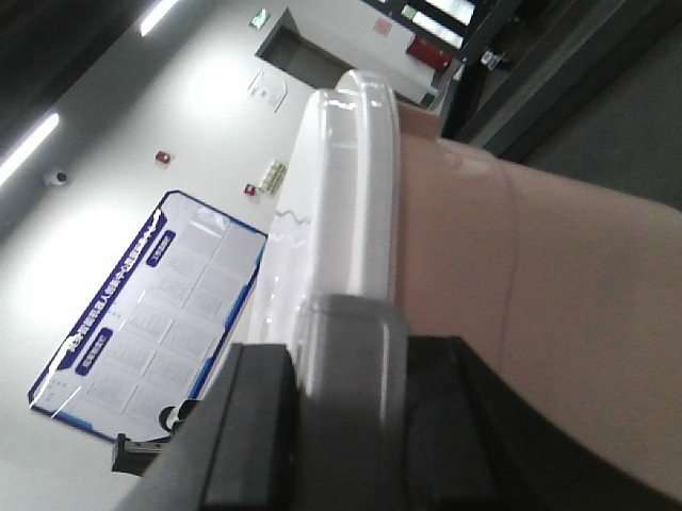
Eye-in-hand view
Camera distance of the surface at (630, 233)?
1) 9.2 cm
2) 29.8 cm
3) 16.5 cm
4) 53.6 cm
-> 3
camera to the surface at (427, 365) distance pls
1) 2.3 cm
2) 9.6 cm
3) 6.0 cm
4) 3.7 cm
-> 2
Which has the larger depth value, the surface at (351, 410) or the surface at (48, 419)?
1) the surface at (48, 419)
2) the surface at (351, 410)
-> 1
Please report the distance between the lens and the surface at (119, 315).
1) 260.3 cm
2) 151.1 cm
-> 1
Tell me the distance between the camera and the surface at (379, 283).
1) 11.1 cm
2) 22.0 cm
3) 5.6 cm
4) 2.8 cm
-> 1
